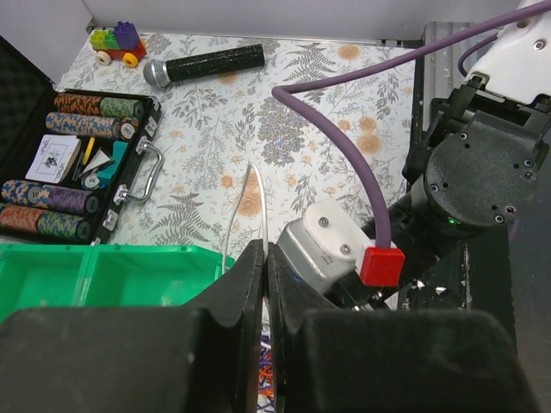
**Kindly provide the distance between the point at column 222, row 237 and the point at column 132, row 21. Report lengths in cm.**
59.1 cm

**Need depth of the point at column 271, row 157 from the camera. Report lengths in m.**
0.564 m

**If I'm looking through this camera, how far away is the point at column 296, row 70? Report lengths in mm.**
642 mm

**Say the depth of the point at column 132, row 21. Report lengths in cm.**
76.9 cm

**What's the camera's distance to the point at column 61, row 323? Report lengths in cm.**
3.3 cm

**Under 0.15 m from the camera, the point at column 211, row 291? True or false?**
true

